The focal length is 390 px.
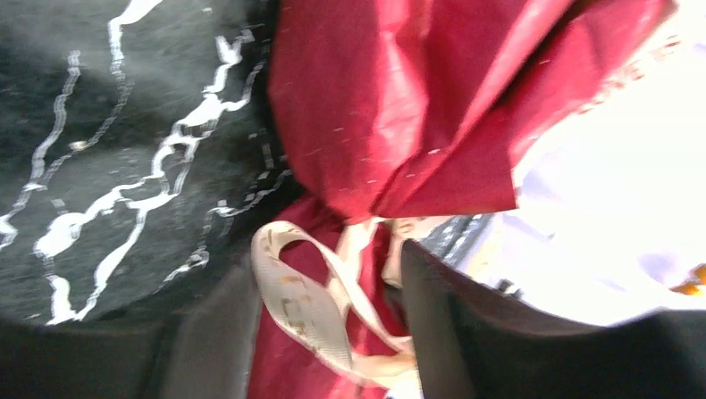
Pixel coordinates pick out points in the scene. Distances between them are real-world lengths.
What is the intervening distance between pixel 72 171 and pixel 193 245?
7.6cm

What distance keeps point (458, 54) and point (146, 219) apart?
143 mm

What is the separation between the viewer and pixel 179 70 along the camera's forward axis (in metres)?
0.140

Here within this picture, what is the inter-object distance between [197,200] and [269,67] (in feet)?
0.233

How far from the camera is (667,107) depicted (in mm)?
673

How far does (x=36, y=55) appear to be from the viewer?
0.106 metres

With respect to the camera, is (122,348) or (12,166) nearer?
(122,348)

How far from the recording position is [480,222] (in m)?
0.696

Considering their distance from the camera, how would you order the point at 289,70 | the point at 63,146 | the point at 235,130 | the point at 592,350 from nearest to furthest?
the point at 592,350 → the point at 63,146 → the point at 289,70 → the point at 235,130

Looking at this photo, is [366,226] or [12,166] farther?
[366,226]

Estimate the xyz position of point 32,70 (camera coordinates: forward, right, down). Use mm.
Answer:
(107, -94, -38)

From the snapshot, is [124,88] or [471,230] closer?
[124,88]

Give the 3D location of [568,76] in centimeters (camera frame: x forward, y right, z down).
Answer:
(13.5, 7.4, -4.2)

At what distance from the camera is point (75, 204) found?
0.139m

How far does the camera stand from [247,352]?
0.392 feet

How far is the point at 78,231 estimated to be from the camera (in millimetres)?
145

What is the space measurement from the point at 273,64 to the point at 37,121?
0.087 m

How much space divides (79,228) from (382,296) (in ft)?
0.456

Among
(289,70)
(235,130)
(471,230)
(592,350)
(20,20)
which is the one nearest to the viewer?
(592,350)

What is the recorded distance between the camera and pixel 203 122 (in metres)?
0.160

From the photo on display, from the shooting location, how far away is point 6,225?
125mm

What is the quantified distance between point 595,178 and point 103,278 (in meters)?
0.771

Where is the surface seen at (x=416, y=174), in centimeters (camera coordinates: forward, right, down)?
(15.6, 2.5, -1.0)
